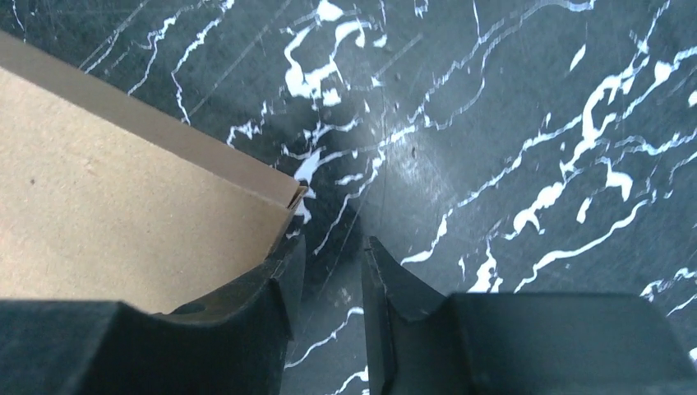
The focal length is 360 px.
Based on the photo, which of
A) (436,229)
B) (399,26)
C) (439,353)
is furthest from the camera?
(436,229)

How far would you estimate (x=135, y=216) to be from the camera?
12.4 centimetres

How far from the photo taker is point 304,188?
6.16 inches

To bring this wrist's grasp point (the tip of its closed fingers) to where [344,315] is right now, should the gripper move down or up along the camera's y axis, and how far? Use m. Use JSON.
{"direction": "down", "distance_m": 0.038}

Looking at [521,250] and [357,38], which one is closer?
[357,38]

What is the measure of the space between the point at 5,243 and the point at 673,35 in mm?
278

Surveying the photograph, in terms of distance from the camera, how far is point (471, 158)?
0.526 ft

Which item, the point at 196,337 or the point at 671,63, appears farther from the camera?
the point at 671,63

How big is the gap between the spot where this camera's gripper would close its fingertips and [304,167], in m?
0.036

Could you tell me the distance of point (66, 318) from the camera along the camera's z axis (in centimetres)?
3.3

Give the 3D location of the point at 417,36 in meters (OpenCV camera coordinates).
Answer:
(0.029, -0.068, 0.148)

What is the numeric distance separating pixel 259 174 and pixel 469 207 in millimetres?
96

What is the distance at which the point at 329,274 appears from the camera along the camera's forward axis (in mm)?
170

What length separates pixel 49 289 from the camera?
0.133 m

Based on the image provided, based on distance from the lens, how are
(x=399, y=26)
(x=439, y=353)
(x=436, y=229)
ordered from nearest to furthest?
(x=439, y=353), (x=399, y=26), (x=436, y=229)

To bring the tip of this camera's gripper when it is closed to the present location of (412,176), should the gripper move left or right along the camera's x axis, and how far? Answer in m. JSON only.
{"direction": "right", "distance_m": 0.036}

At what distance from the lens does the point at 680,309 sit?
0.599 ft

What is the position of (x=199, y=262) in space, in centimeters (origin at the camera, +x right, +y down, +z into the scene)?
(-5.4, 2.2, 12.9)

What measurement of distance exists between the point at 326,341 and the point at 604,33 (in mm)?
188

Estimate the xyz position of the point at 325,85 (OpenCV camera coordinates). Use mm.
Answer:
(-10, -49, 150)

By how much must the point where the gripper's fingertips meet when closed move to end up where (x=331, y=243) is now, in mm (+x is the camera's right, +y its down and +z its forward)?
(0, 2, 17)

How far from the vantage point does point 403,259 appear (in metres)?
0.170

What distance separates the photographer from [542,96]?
0.510 ft

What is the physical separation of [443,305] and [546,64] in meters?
0.151

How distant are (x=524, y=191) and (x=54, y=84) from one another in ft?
0.624

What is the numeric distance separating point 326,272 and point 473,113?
98 millimetres

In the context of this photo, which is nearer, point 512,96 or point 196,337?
point 196,337
